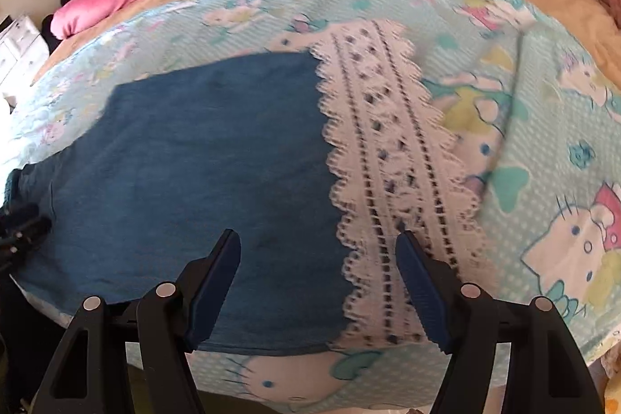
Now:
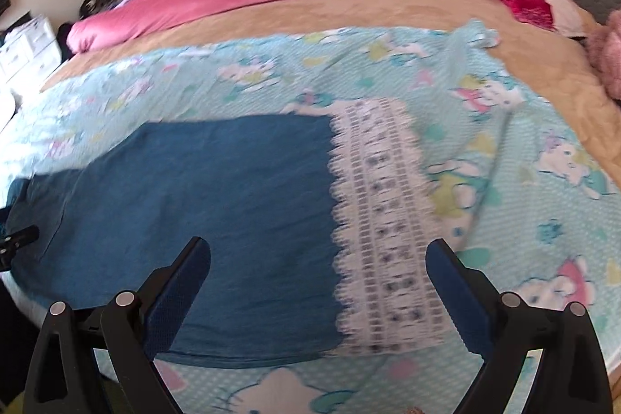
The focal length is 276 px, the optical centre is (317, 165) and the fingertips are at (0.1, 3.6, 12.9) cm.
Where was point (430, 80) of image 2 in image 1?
out of view
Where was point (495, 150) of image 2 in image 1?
[513, 66]
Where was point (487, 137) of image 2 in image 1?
[501, 52]
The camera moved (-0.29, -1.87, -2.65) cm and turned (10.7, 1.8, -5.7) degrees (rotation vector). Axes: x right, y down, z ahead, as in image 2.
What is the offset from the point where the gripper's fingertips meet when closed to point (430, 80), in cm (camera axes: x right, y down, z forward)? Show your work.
In image 1: out of view, so can't triangulate
Depth by eye ≈ 28.9 cm
Right of the camera ≈ 13.0 cm
Down from the camera ≈ -9.8 cm
From the fingertips = (right, down, depth) - fingertips = (13.0, -9.8, 28.9) - (0.1, 3.6, 12.9) = (12.9, -13.4, 16.0) cm
Between the fingers? no
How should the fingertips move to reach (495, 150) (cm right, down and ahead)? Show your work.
In image 1: (513, 66)
Lens distortion: too large to triangulate
Depth by eye ≈ 21.7 cm
Right of the camera ≈ 16.5 cm
Down from the camera ≈ -1.4 cm
From the fingertips = (right, down, depth) - fingertips = (16.5, -1.4, 21.7) - (0.1, 3.6, 12.9) = (16.4, -5.0, 8.8) cm
Between the fingers? no
